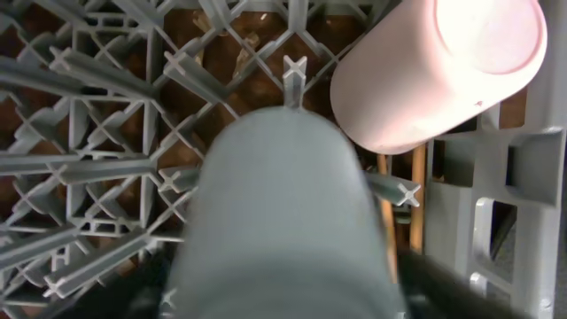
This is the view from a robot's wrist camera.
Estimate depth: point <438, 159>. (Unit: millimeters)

200 millimeters

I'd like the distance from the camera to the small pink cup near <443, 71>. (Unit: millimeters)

109 millimeters

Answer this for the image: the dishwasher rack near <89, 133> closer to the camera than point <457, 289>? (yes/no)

no

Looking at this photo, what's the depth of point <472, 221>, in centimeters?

15.2 centimeters

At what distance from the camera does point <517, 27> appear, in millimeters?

110 millimeters

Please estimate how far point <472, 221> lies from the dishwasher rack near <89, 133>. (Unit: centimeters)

26.2 centimeters

